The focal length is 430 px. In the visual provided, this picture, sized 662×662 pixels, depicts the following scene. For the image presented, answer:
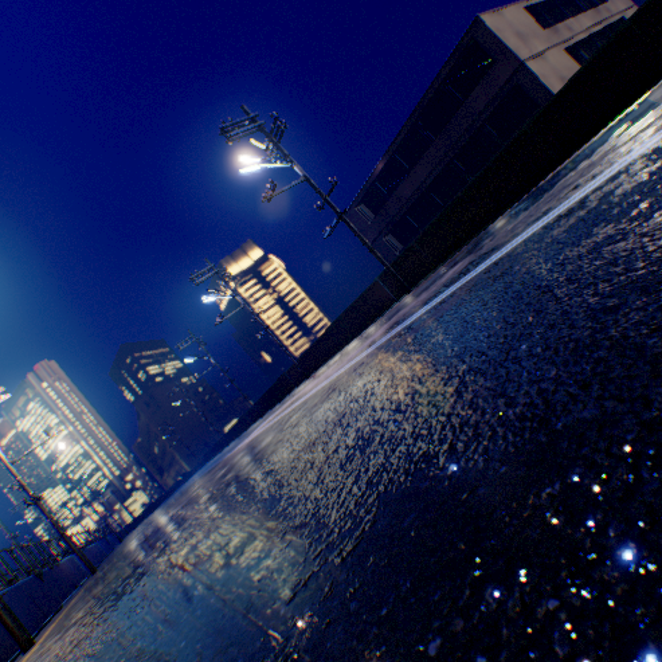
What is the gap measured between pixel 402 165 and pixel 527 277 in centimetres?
2581

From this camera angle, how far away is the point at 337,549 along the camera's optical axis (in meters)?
1.19

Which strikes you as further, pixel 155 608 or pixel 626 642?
pixel 155 608

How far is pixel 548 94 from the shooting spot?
18.0 meters

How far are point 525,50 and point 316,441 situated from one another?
2271 centimetres

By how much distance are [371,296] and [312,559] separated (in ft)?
56.9

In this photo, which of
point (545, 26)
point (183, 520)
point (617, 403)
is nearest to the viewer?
point (617, 403)

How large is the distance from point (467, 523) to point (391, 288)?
54.7 feet

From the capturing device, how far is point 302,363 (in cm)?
2683

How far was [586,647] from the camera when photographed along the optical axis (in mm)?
465

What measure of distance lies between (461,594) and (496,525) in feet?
0.41

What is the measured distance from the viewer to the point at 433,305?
4.89 metres

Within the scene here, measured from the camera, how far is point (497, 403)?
1159 millimetres

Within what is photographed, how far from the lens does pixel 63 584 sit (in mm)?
16796

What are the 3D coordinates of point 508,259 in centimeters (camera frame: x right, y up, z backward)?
(141, 57, -331)

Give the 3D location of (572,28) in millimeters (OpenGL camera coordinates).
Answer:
(13297, 16626, -21754)

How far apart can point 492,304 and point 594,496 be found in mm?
1830

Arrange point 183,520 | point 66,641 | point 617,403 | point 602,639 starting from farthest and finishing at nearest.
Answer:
1. point 183,520
2. point 66,641
3. point 617,403
4. point 602,639

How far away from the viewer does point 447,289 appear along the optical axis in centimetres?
519

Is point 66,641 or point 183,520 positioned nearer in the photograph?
point 66,641

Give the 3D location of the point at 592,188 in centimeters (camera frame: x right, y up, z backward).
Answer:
(195, 106, -303)

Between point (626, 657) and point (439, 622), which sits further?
point (439, 622)

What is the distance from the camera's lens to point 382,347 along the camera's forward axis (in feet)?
17.8
